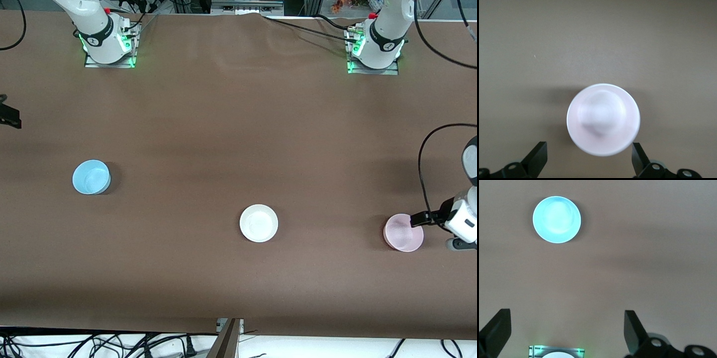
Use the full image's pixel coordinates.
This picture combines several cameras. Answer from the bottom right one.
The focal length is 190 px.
wrist-cam vertical offset from the tool axis to the blue bowl near (556, 219)	up by 3.3 in
TCP to the blue bowl near (556, 219) along tool axis	14.6 in
lateral correction for the blue bowl near (556, 219)	left
